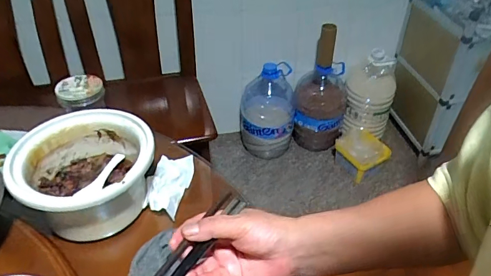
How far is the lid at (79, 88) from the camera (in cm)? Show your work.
Edge pixels: (54, 90), (103, 84)
Actual size ≈ 9.4 cm
Size in pixels = √((103 - 54)² + (90 - 84)²) = 49 px
Focal length ≈ 400 px
Distance = focal length · actual size / size in pixels = 400 · 9.4 / 49 = 76.7 cm
